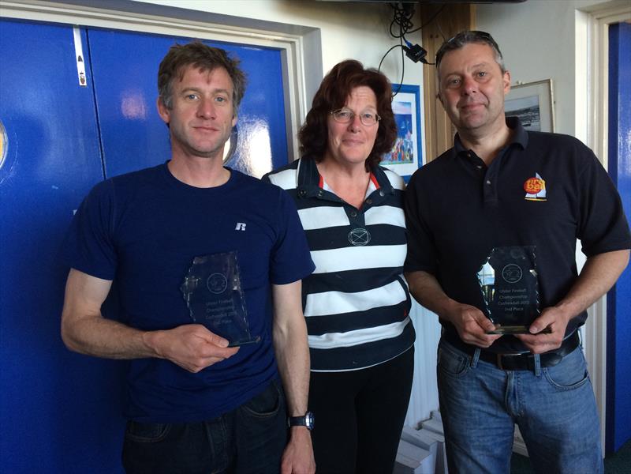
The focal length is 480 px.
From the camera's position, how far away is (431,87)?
2.81m

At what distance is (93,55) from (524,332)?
1856 mm

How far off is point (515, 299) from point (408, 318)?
48cm

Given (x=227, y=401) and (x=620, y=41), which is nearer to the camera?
(x=227, y=401)

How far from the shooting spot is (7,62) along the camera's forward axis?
1710 mm

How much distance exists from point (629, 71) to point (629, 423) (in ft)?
6.66

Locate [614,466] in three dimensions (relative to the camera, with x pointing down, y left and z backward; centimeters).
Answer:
(130, -170, -270)

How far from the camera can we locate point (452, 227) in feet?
5.18

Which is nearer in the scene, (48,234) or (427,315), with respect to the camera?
(48,234)

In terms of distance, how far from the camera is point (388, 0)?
2238 mm

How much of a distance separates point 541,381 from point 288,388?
789 mm

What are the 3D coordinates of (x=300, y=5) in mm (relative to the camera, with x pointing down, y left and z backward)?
(-1087, 68, -2230)

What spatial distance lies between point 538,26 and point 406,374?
1.91 meters

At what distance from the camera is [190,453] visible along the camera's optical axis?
1.25m

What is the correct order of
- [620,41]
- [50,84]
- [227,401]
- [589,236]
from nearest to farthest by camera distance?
[227,401] → [589,236] → [50,84] → [620,41]

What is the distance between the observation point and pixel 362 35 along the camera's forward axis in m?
2.50

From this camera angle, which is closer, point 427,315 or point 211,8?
point 211,8

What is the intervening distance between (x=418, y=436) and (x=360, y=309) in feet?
4.44

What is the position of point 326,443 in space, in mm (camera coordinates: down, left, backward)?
(696, -39, -1603)

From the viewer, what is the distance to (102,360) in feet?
6.30

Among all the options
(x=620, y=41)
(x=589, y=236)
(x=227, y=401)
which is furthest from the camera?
(x=620, y=41)

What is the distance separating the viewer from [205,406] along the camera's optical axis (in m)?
1.26

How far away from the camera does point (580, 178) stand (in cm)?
149
